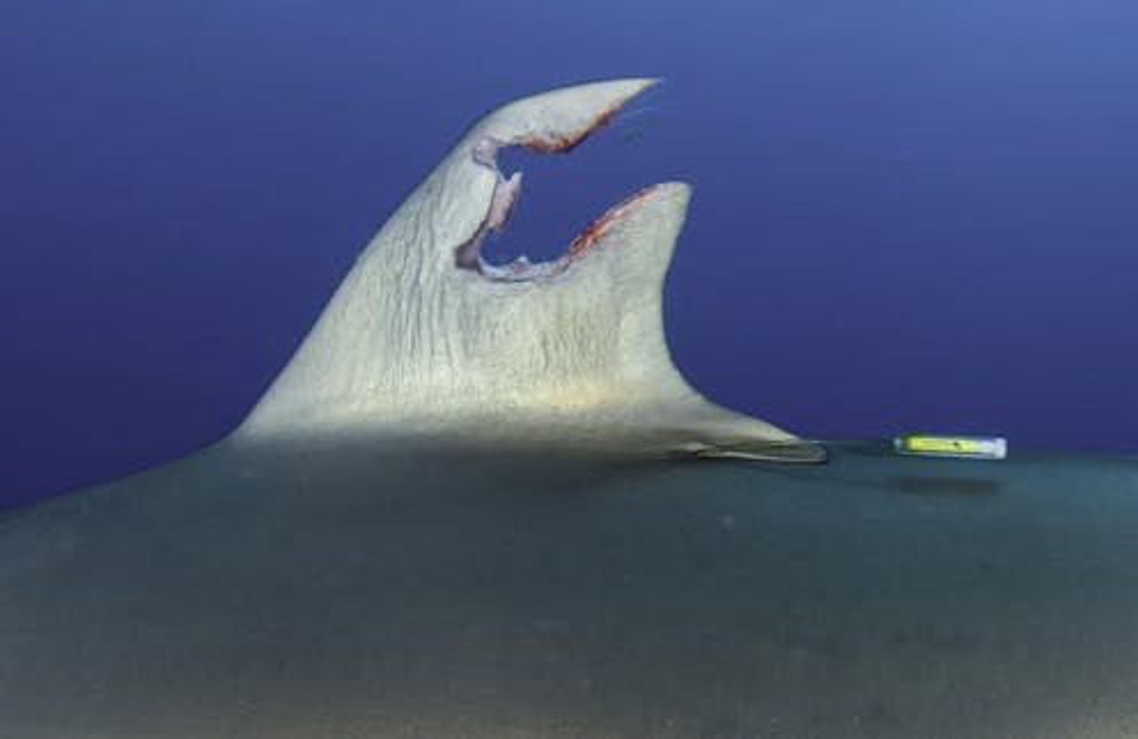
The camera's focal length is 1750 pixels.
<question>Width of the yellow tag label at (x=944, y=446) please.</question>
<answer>~0.01 m</answer>
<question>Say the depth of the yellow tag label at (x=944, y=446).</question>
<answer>~1.31 m</answer>
